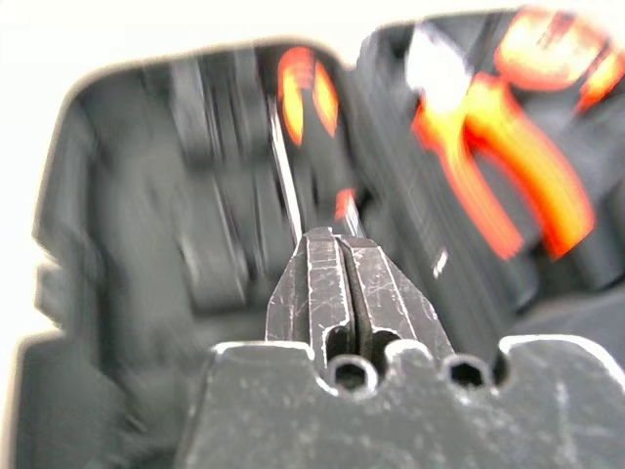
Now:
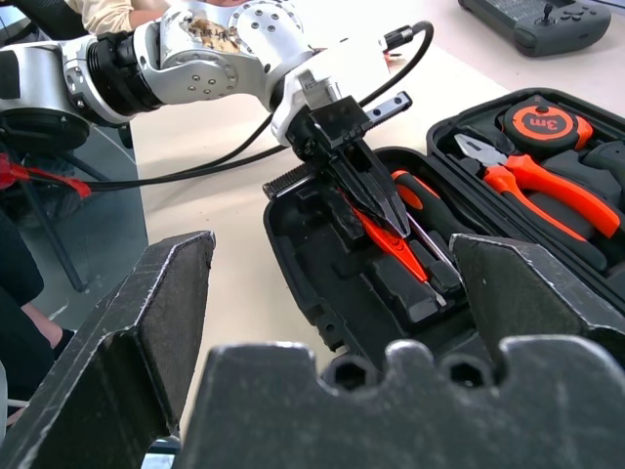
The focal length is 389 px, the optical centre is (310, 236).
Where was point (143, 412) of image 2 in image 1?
on the gripper
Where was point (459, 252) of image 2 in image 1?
on the gripper
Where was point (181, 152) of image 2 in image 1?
out of view
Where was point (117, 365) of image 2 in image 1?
on the gripper
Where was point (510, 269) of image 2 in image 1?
on the gripper
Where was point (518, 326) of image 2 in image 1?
on the gripper
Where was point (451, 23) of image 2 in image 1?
out of view
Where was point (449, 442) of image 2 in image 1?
on the gripper
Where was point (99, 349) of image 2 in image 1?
on the gripper
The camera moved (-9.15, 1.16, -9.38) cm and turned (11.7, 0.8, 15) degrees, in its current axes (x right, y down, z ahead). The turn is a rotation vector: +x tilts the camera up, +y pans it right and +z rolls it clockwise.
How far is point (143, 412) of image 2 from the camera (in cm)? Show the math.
Match in image 1: it moves with the camera, so can't triangulate
Estimated depth ≈ 6.4 cm
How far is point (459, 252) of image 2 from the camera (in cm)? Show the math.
Match in image 1: it moves with the camera, so can't triangulate
Estimated depth ≈ 10.0 cm
